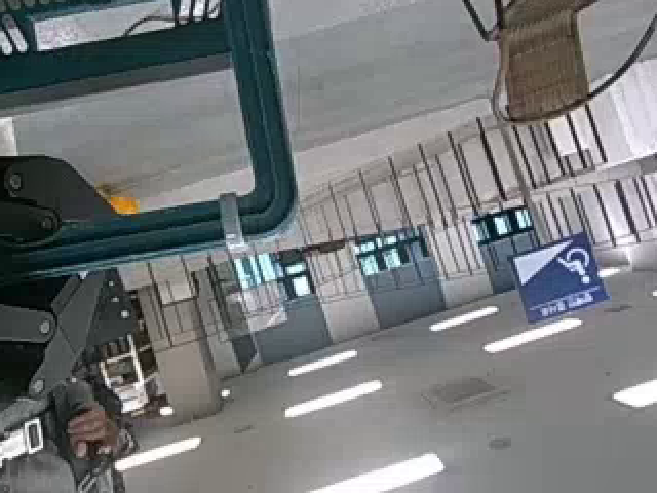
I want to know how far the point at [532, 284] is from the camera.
3555 mm

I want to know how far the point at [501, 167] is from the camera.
4790 mm

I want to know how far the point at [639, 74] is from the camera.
4407 mm

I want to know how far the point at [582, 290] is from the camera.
3651 mm

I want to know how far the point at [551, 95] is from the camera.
1848 mm

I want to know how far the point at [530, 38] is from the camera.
1786 mm

